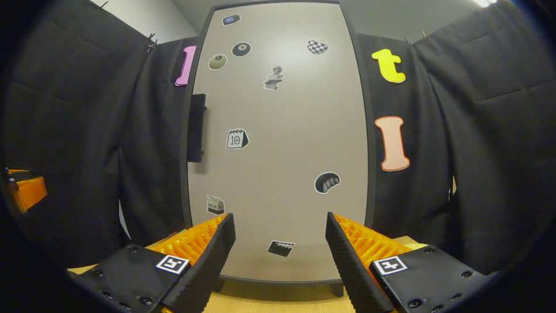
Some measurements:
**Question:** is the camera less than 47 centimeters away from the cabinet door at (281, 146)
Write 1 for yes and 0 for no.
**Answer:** 1

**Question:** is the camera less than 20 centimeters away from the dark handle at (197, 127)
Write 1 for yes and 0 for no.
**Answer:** 0

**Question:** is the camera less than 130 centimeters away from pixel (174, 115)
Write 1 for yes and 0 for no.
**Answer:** 1

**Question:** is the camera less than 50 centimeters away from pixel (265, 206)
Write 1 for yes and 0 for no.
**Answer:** 1

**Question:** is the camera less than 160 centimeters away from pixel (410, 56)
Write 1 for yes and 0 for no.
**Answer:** 1

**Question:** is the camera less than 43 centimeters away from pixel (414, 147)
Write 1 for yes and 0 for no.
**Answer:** 0

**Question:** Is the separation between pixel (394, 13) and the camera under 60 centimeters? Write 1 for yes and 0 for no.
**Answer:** 0

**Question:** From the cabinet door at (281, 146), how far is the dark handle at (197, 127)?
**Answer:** 16.5 centimeters

